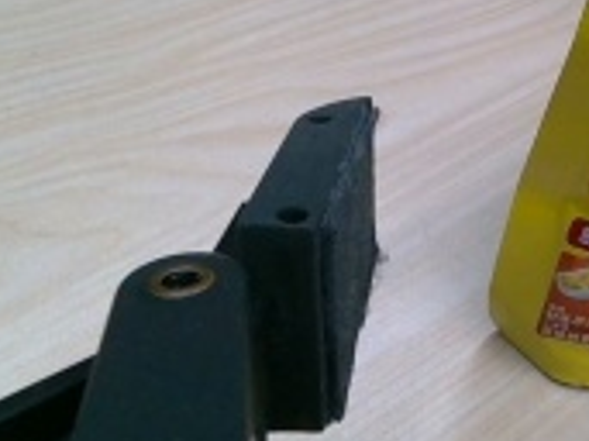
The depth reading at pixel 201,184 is 22.8 cm.
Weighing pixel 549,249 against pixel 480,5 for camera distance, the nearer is pixel 549,249.
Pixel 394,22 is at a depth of 29.2 cm.
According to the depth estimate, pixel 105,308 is 19.9 cm from the camera.
